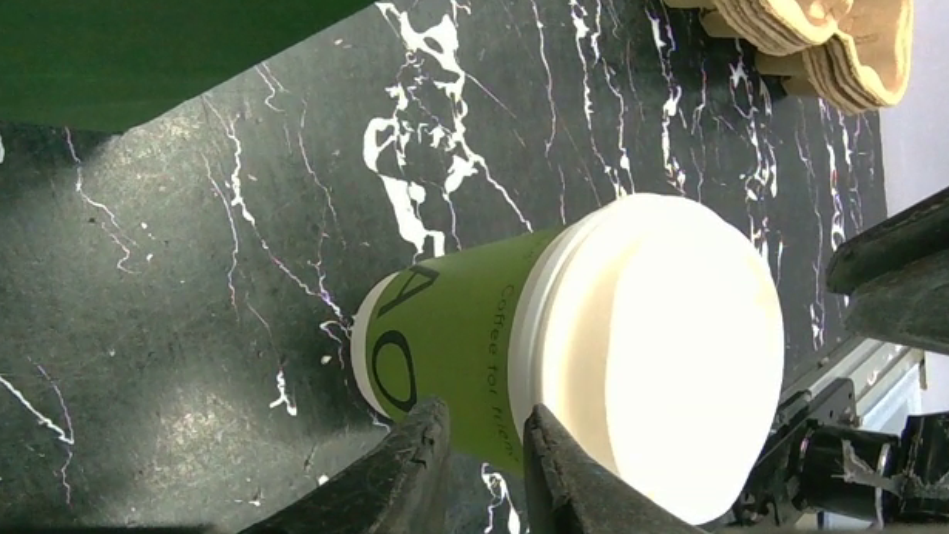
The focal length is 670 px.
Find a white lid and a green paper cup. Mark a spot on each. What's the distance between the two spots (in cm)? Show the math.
White lid: at (658, 354), depth ≈ 16.2 cm
Green paper cup: at (604, 318), depth ≈ 15.3 cm
Gap in the image plane ≈ 1.7 cm
Depth gap = 16.2 − 15.3 = 0.9 cm
Total distance = √(gap in the image plane² + depth gap²) = √(1.7² + 0.9²) = 1.9 cm
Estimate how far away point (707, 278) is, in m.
0.173
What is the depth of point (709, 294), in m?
0.173
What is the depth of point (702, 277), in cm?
17.2
